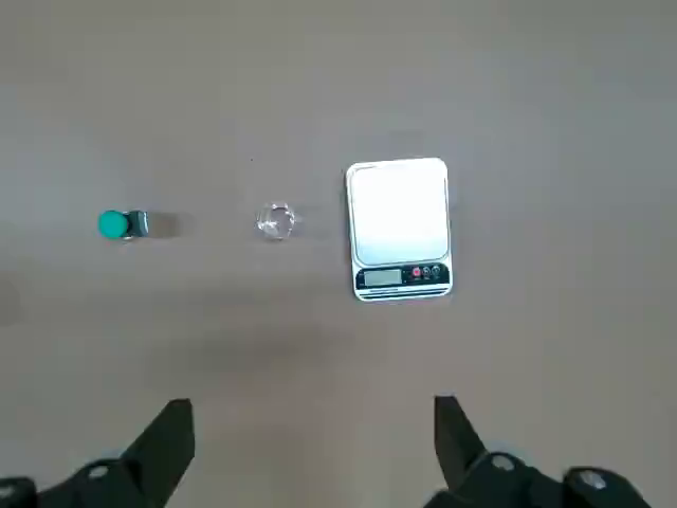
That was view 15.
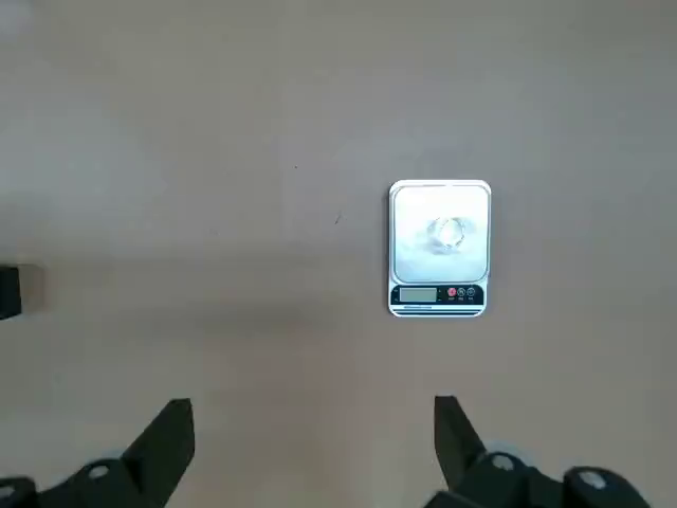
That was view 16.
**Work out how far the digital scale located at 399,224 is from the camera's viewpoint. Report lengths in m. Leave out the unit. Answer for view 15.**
0.588

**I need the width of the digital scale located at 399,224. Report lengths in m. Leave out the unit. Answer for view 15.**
0.147

